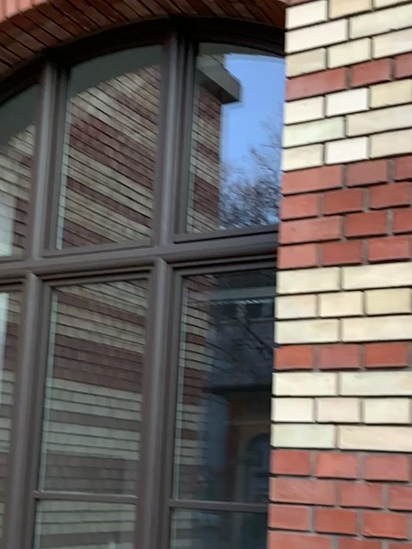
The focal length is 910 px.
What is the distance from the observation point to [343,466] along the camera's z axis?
2.30 meters

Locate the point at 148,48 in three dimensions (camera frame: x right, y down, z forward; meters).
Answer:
(-0.22, -0.84, 3.45)

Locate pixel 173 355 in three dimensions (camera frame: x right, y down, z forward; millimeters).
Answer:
(-106, 264, 2955)

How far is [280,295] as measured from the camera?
2.51 metres

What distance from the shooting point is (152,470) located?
288 cm

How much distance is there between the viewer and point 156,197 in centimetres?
304

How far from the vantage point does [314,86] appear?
259 centimetres

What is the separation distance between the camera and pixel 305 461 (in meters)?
2.36

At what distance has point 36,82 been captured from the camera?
366cm

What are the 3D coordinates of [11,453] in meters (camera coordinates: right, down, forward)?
(-0.69, 0.63, 3.18)

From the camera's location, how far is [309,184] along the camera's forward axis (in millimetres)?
2528

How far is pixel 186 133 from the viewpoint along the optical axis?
312cm
